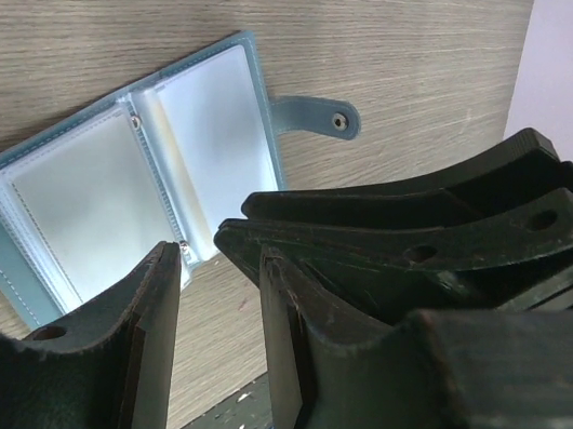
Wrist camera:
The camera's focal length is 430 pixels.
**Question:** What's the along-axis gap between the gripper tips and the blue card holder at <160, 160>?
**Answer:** 0.056 metres

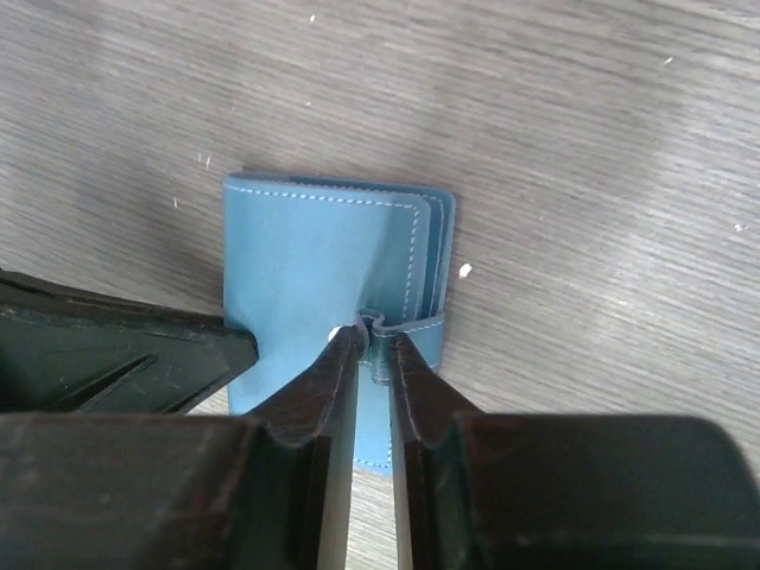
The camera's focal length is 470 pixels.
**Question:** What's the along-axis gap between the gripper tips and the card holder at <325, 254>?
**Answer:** 0.024 metres

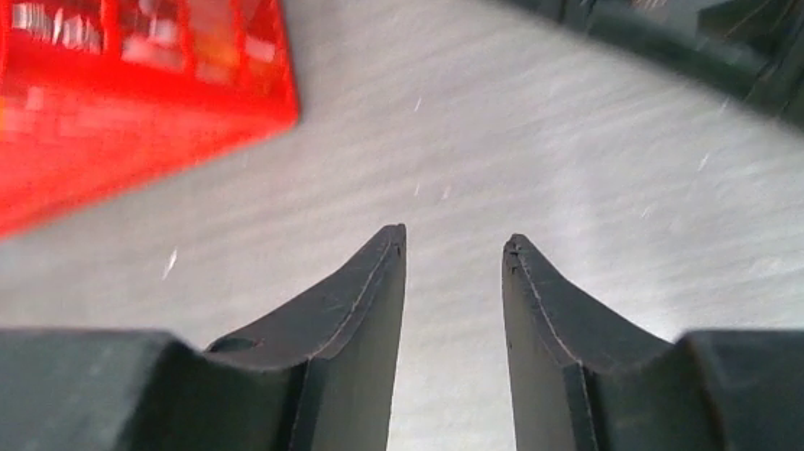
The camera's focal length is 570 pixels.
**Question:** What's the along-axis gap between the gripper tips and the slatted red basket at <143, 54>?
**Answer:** 0.149 metres

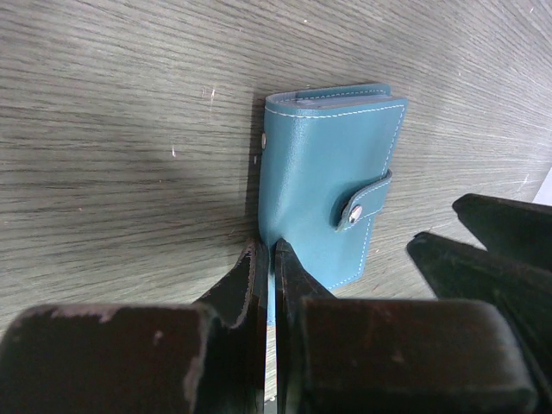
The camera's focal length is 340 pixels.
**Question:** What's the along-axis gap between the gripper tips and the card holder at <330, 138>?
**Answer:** 0.021 metres

